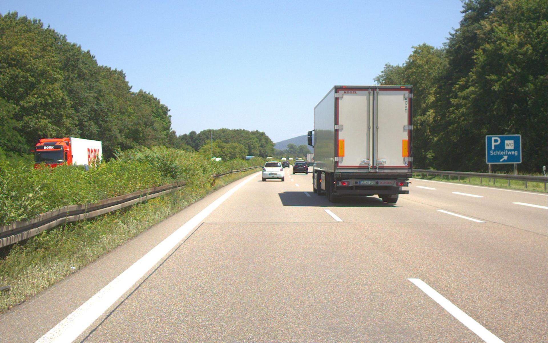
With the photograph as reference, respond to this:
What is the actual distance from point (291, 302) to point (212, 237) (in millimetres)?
8817

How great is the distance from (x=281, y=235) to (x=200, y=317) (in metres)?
10.3

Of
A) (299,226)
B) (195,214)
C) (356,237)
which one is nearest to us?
(356,237)

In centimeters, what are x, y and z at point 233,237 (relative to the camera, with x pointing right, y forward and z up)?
(-77, 1928, -135)

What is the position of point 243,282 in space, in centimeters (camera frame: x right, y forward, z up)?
(-35, 1218, -141)

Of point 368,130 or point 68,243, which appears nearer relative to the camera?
point 68,243

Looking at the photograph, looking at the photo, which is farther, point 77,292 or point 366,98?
point 366,98

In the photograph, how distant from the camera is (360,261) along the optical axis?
14.8 meters

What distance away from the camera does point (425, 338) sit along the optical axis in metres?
8.56

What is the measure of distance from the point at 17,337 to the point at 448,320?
13.1 ft

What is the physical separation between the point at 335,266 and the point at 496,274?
2.32 m

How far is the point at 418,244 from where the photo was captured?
17.9 meters

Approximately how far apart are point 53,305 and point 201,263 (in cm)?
430

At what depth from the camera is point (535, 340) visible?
8386 millimetres

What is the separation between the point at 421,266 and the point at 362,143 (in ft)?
57.3

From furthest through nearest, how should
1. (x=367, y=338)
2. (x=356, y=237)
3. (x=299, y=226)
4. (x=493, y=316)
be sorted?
(x=299, y=226) → (x=356, y=237) → (x=493, y=316) → (x=367, y=338)

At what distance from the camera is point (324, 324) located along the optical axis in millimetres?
9146

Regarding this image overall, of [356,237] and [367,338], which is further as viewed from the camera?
[356,237]

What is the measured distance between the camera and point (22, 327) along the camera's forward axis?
29.2ft

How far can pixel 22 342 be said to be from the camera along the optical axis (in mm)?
8113

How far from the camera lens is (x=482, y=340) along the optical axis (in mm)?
8355

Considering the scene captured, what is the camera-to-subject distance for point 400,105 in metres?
31.4

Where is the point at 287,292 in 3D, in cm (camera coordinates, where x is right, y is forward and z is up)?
(18, 1132, -143)
